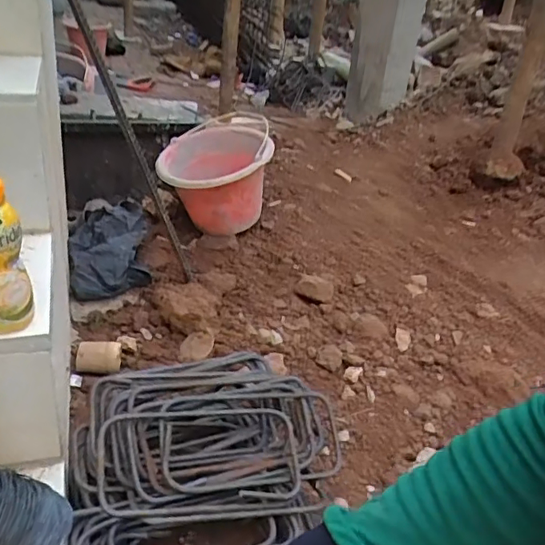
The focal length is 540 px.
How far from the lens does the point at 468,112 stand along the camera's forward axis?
71.96 inches

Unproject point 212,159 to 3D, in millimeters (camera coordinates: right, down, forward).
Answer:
(-152, -286, 1381)

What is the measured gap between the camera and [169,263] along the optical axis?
129.0cm

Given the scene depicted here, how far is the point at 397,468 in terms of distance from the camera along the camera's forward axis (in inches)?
33.73

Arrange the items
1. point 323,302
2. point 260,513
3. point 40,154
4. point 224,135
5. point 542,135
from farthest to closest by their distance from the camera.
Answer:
point 542,135 > point 224,135 > point 323,302 > point 40,154 > point 260,513

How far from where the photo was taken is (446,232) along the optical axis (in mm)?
1416

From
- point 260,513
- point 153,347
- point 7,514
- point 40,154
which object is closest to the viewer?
point 7,514

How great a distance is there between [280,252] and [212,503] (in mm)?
764

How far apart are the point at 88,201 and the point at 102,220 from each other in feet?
1.07

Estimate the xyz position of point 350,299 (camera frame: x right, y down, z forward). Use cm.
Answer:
(17.1, 5.9, 119.0)

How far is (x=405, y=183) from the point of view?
1635 millimetres

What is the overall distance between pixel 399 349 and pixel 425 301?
16.9 cm

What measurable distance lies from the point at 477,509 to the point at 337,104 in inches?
82.80

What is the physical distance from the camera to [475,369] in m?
1.01

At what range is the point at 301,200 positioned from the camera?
155.1 centimetres

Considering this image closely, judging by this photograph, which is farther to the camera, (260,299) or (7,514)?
(260,299)

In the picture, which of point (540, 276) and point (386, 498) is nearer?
point (386, 498)

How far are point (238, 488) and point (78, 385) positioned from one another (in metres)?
0.45

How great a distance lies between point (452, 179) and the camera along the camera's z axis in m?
1.60

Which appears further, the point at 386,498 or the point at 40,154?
the point at 40,154

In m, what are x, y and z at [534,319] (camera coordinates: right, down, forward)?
(0.556, 0.100, 1.155)

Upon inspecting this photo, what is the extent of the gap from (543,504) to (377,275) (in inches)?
35.78

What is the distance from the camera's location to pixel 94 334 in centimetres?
108.2
